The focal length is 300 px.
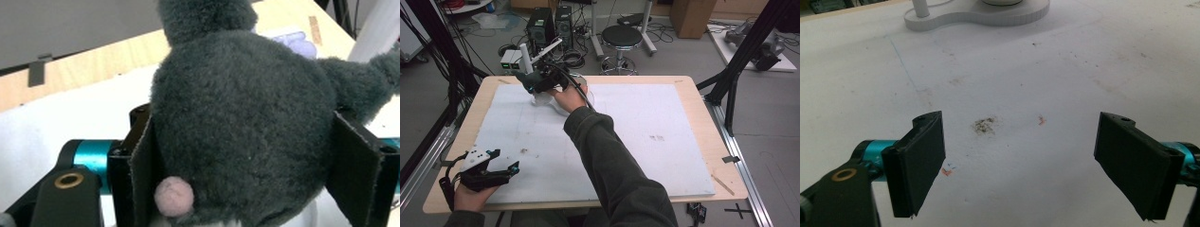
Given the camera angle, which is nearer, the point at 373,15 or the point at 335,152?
the point at 335,152

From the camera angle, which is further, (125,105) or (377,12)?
(125,105)

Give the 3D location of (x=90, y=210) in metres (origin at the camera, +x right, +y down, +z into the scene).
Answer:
(-0.021, 0.018, 0.057)

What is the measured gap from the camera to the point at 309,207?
0.921ft

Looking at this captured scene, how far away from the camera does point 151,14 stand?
1.440 metres

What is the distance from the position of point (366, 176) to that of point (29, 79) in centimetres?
44.2

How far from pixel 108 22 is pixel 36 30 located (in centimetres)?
33.8

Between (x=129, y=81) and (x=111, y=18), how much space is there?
1173 mm

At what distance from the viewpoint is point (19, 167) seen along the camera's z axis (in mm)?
321

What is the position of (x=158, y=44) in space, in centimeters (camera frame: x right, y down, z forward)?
(-6.2, -10.3, 44.3)

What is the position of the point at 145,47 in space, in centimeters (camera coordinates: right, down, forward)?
(-7.9, -9.8, 44.1)

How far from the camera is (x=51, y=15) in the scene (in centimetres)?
145.7

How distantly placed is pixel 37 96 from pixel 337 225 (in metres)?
0.382

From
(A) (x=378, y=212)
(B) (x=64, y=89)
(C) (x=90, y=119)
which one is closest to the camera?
(A) (x=378, y=212)

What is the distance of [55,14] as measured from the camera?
4.805 ft

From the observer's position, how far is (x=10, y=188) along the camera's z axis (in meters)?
0.309

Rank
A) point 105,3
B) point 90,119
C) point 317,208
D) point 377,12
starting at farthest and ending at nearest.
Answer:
point 105,3 > point 90,119 > point 317,208 > point 377,12

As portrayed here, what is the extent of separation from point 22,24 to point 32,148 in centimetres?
136.7

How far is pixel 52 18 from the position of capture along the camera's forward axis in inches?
57.01

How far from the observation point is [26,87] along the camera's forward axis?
0.407 meters

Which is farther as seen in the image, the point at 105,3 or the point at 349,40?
the point at 105,3

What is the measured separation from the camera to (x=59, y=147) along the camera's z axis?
331 millimetres

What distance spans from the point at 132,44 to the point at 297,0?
283 mm
